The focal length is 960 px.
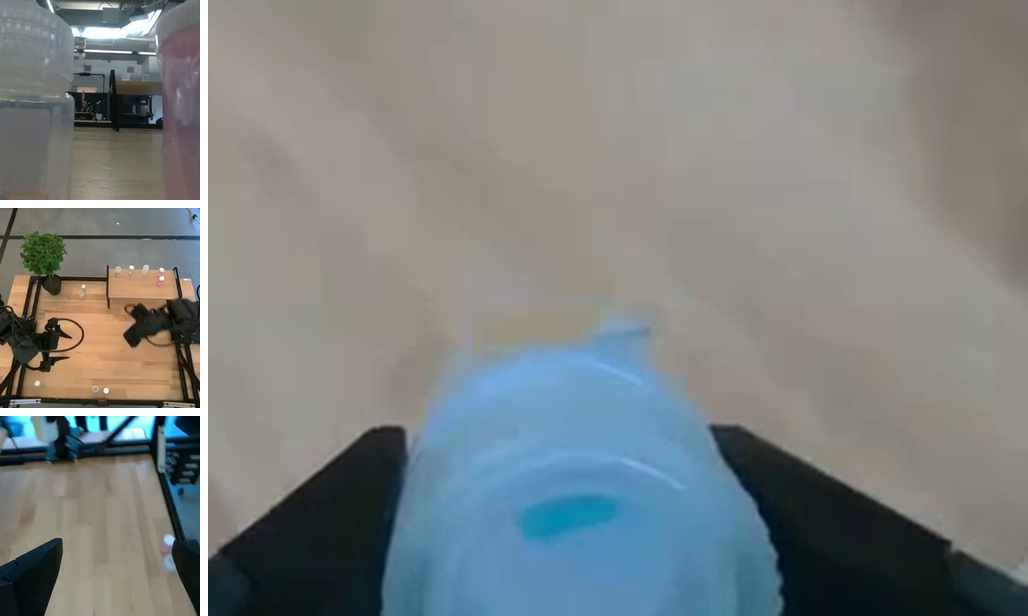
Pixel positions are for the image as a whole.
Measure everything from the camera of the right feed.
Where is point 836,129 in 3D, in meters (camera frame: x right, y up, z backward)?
(0.094, 0.079, -0.443)

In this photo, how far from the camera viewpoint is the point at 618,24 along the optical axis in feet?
1.505

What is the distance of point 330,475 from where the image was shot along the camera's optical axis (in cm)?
8.7

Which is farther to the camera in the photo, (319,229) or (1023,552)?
(319,229)

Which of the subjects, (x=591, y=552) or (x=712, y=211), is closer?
(x=591, y=552)

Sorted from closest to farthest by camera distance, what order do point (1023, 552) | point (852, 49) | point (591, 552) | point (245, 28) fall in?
point (591, 552) < point (1023, 552) < point (852, 49) < point (245, 28)

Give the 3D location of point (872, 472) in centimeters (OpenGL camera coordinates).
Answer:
(10.4, -6.9, -42.4)

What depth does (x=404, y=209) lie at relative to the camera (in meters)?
0.459

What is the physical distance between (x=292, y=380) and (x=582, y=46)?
21.4 centimetres

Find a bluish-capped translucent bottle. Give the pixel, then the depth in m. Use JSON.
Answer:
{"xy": [570, 557], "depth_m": 0.079}

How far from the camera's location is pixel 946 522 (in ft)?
1.376

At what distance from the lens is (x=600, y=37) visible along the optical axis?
45.9cm

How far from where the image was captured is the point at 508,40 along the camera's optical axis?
1.522 ft

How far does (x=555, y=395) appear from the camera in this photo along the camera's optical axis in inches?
3.35

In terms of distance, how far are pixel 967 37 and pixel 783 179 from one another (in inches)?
3.83

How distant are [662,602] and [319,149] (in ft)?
1.412

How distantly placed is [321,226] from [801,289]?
229 millimetres

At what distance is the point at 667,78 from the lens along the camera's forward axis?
0.453 m
